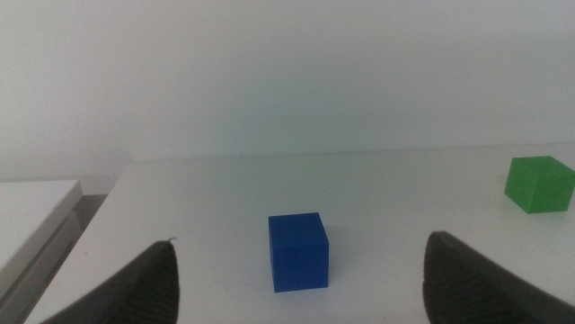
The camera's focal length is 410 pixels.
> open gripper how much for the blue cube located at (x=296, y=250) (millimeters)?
50 mm
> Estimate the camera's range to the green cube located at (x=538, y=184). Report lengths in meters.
0.459 m
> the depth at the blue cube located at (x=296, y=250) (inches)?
13.9 in
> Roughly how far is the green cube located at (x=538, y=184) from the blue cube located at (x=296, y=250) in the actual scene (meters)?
0.297 m
